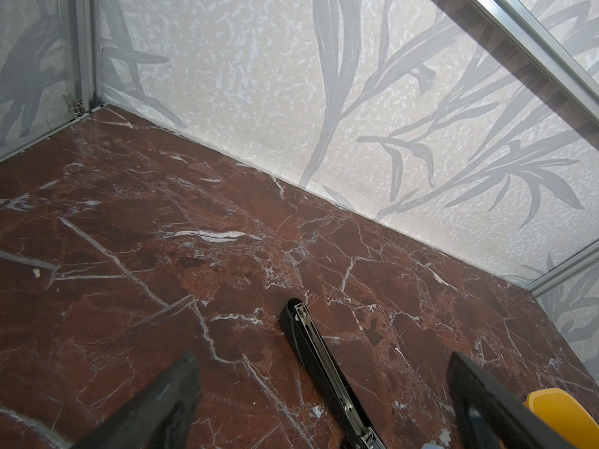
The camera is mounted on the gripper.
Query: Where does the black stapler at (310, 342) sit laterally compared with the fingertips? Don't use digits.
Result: One centimetre left.
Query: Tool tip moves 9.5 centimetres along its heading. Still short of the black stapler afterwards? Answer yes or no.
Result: Yes.
